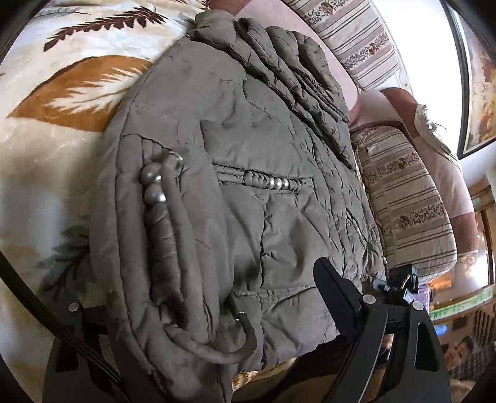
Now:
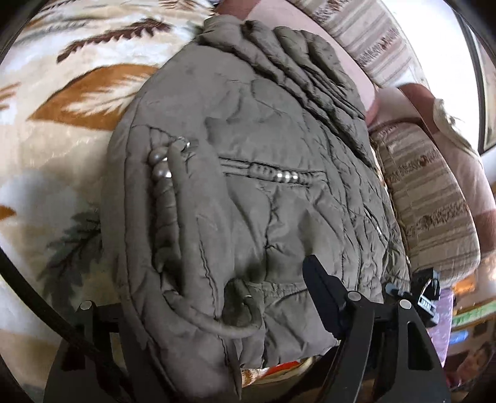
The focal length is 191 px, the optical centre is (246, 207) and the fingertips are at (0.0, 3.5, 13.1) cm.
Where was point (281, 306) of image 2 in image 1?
[277, 311]
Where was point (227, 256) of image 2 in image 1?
[225, 275]
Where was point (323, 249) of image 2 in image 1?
[313, 255]
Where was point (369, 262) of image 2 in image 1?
[351, 263]
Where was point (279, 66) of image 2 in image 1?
[270, 67]
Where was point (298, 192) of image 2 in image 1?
[287, 198]
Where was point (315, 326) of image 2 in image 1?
[308, 327]
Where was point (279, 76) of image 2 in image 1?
[269, 77]
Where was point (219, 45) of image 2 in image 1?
[212, 42]
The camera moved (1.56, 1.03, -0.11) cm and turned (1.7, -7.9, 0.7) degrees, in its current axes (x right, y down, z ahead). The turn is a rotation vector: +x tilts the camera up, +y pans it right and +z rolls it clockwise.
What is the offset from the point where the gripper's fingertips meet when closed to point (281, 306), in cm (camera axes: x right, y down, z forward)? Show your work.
Match in image 1: (277, 311)
Lens distortion: large, but it has little effect on this depth
With the camera's turn undone = (277, 311) rotated by (-1.7, 7.9, -0.7) degrees = (307, 322)
Disparity in x = 307 - 281 = 26 px
Pixels from centre = 307 - 246 = 61 px
Depth = (focal length · move right - pixels from centre · move ahead) / disparity = (191 · 1.56 - 61 · (-0.11)) / 26 = (297.96 - (-6.71)) / 26 = 304.67 / 26 = 11.7 cm
Right of the camera ≈ 2.4 cm
Down from the camera ≈ 6.8 cm
Offset = (right, down, depth) - fingertips = (2.4, 6.8, 11.7) - (0.0, 3.5, 13.1) = (2.4, 3.3, -1.4) cm
Would closing now pinch that exact spot? no
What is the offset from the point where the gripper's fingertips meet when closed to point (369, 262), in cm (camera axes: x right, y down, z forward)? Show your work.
Match in image 1: (351, 263)
Lens distortion: too large to triangulate
Estimated depth ≈ 20.9 cm
Right of the camera ≈ 16.4 cm
Down from the camera ≈ 7.4 cm
Offset = (right, down, depth) - fingertips = (16.4, 7.4, 20.9) - (0.0, 3.5, 13.1) = (16.4, 3.9, 7.8) cm
Would closing now pinch that exact spot? no
